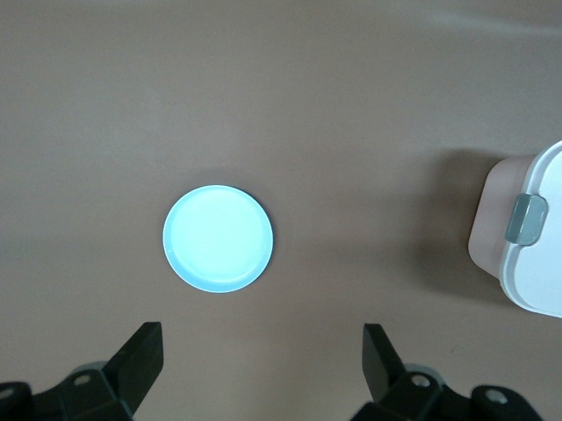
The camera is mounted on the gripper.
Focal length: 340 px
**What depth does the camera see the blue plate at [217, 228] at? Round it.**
The blue plate at [217, 228] sits about 23 inches away.

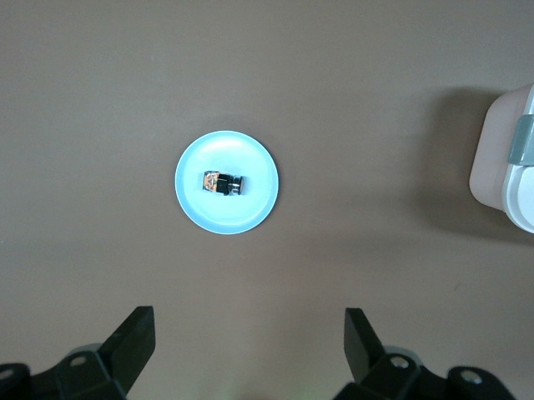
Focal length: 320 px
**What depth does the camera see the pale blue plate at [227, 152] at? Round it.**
The pale blue plate at [227, 152] sits about 23 inches away.

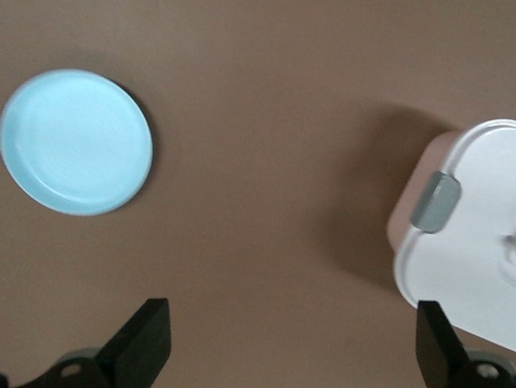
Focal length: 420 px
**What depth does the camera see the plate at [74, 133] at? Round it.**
The plate at [74, 133] sits about 21 inches away.

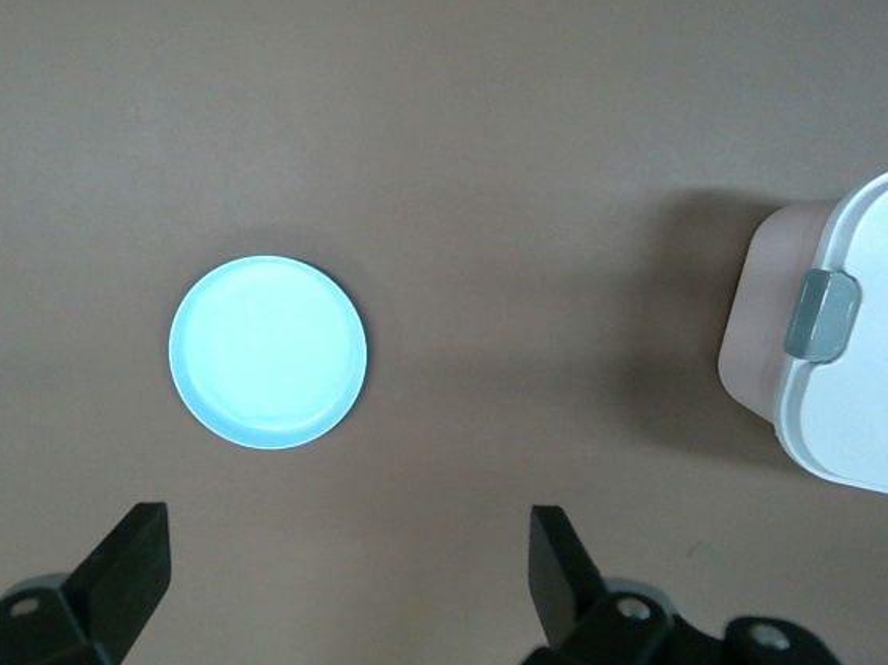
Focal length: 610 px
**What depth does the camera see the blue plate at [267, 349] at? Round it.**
The blue plate at [267, 349] sits about 23 inches away.

